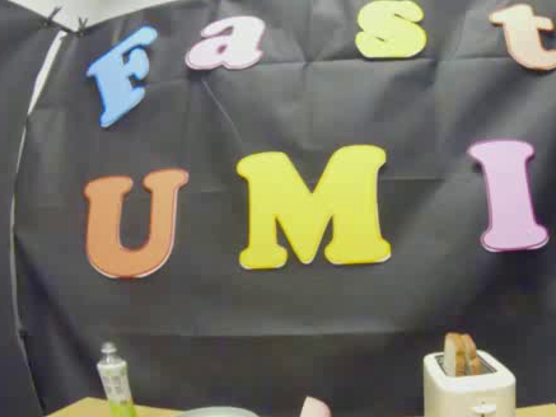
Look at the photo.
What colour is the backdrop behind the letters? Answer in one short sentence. The backdrop is black.
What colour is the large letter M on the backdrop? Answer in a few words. Yellow.
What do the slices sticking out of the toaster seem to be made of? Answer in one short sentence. They seem to be made of bread.
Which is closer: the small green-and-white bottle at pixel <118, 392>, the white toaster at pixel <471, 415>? the white toaster
